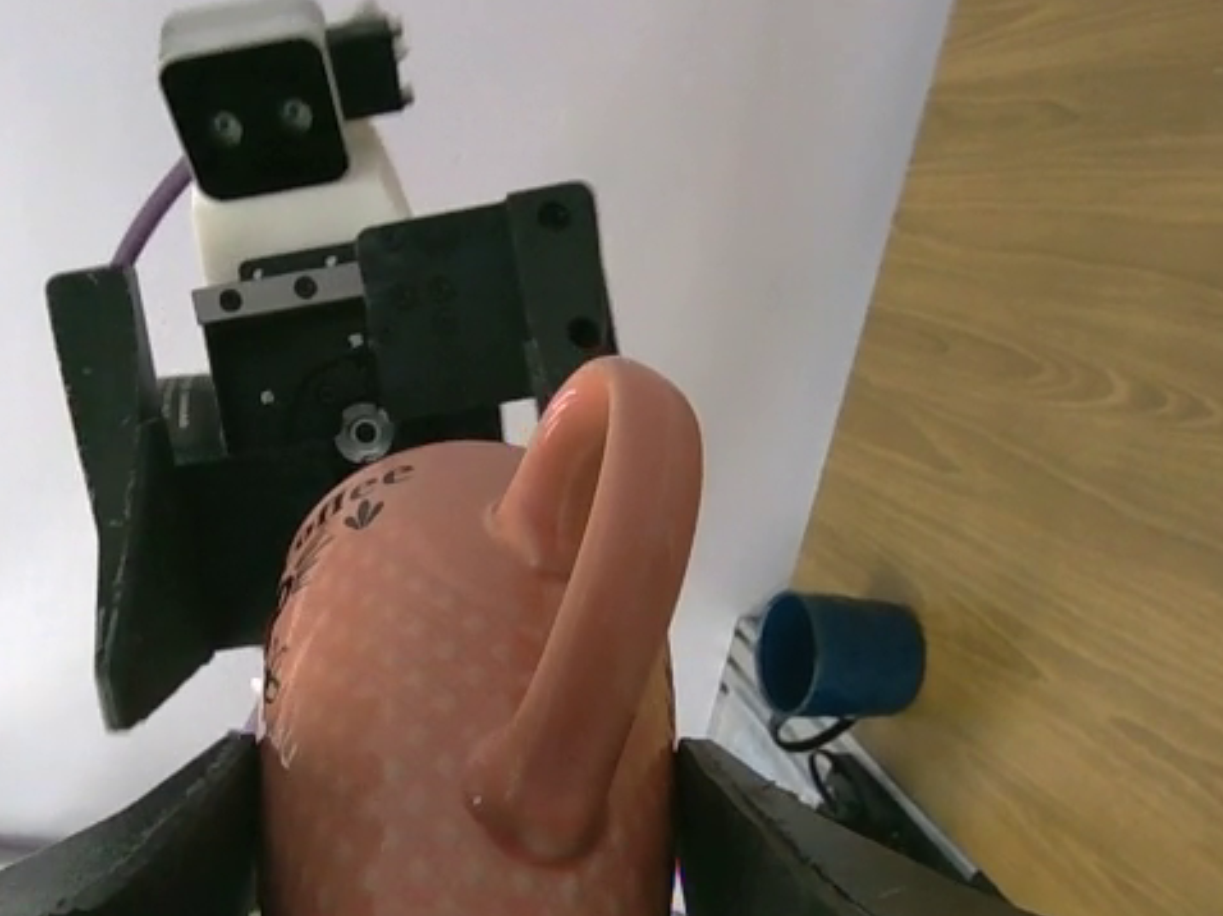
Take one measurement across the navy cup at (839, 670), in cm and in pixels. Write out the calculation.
Physical size ~ 11.0 cm
Edge pixels: (758, 670), (922, 670)
Size in the image = 922 - 758 = 164 px
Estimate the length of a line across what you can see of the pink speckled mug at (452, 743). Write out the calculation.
Physical size ~ 5.7 cm
Edge pixels: (263, 730), (671, 760)
Size in the image = sqrt((671 - 263)**2 + (760 - 730)**2) = 409 px
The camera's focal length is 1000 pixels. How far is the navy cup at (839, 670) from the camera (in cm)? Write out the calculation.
Distance from the camera = focal length * physical size / size in the image = 1000 * 11.0 / 164 = 67.1 cm
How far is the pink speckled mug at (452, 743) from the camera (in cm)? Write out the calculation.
Distance from the camera = focal length * physical size / size in the image = 1000 * 5.7 / 409 = 13.9 cm
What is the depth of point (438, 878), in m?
0.117
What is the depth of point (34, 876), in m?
0.097
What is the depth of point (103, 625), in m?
0.191
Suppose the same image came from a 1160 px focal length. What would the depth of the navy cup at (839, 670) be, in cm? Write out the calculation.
Distance from the camera = focal length * physical size / size in the image = 1160 * 11.0 / 164 = 77.8 cm
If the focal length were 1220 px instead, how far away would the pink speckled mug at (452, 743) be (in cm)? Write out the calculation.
Distance from the camera = focal length * physical size / size in the image = 1220 * 5.7 / 409 = 17.0 cm
